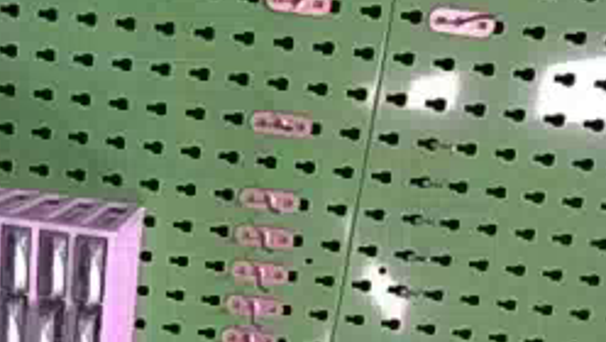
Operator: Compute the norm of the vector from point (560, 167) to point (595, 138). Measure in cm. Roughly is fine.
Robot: Measured point to point, point (560, 167) and point (595, 138) are 5cm apart.
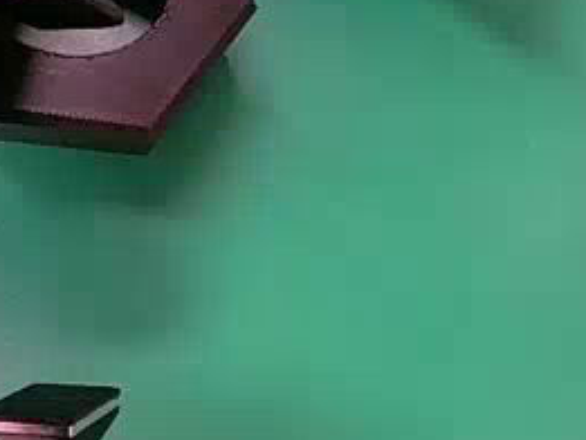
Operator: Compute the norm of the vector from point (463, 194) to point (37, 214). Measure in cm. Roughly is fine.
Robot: Measured point to point, point (463, 194) and point (37, 214) are 18cm apart.
